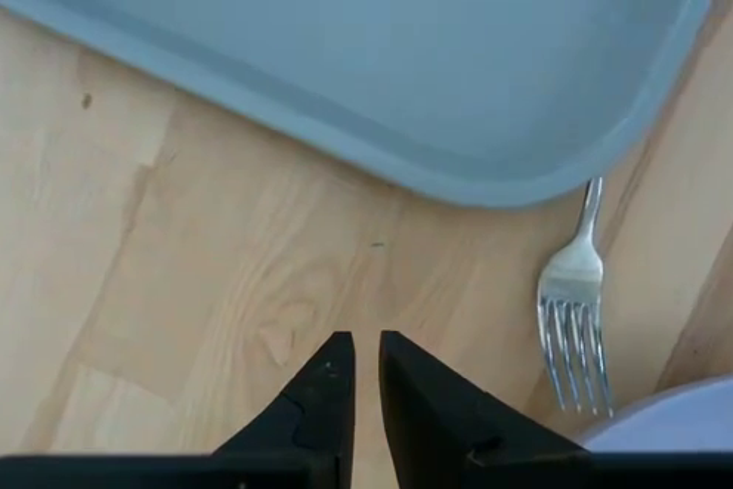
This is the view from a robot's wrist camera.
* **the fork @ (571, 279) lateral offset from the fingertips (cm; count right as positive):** 9.3
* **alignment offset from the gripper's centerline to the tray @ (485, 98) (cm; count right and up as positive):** [5.6, 5.5]
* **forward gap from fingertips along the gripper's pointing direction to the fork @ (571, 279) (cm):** 9.0
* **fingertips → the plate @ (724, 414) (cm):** 15.9
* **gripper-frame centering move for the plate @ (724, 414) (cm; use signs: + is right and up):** [14.0, -5.5]
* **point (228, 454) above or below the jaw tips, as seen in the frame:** below
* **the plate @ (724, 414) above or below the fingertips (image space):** below
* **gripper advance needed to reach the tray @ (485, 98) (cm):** 11.1
